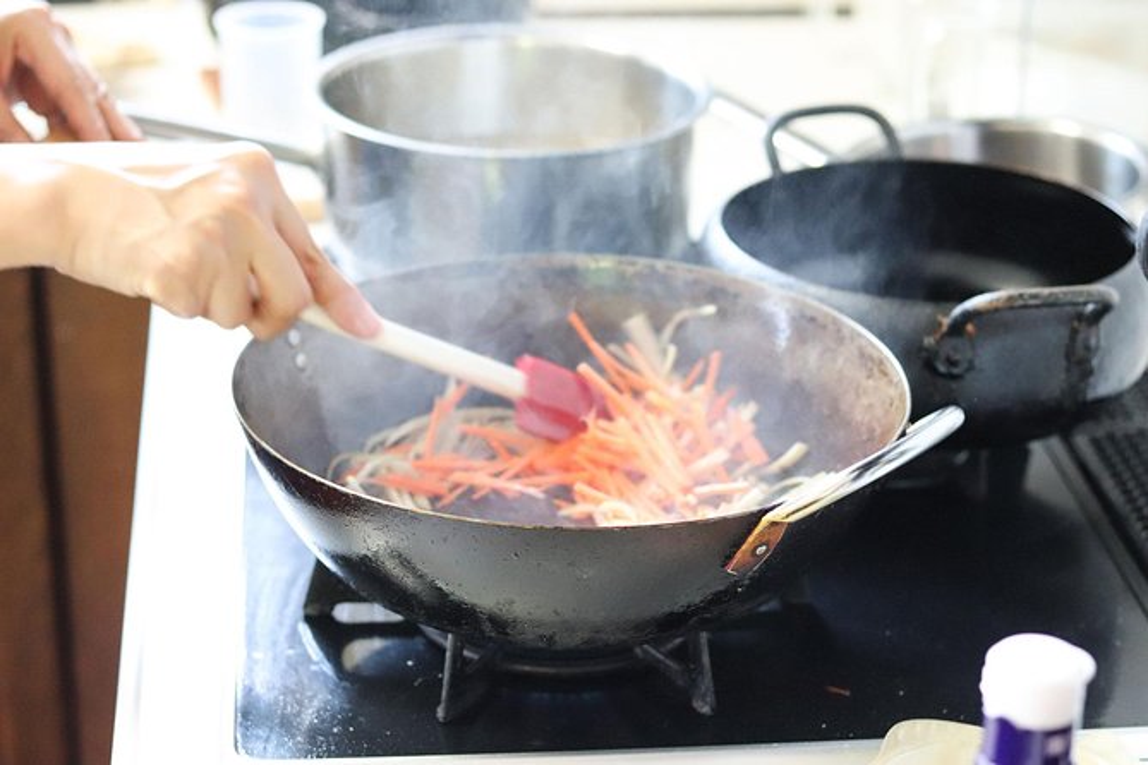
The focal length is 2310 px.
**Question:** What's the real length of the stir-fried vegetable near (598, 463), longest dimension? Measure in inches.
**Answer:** 8.7 in.

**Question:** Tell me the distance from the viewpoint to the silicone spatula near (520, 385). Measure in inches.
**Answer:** 42.6 in or so.

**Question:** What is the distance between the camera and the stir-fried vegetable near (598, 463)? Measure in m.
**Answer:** I'd say 1.074 m.

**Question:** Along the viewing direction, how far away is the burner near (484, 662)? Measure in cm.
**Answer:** 97.9 cm.

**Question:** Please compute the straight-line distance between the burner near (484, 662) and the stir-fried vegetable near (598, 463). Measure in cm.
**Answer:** Straight line: 13.5 cm.

